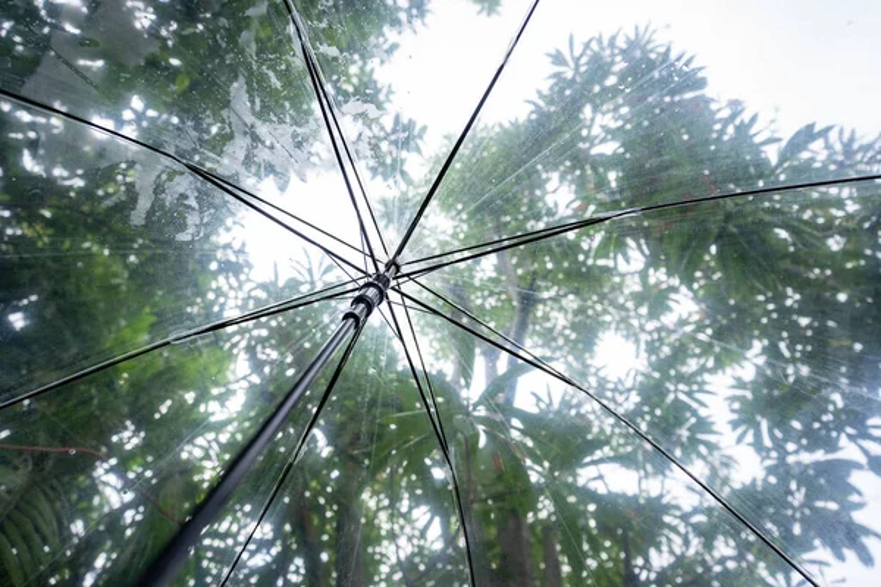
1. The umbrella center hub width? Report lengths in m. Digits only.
0.025
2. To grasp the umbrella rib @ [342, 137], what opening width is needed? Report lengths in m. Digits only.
0.004
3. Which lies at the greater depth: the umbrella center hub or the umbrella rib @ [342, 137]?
umbrella rib
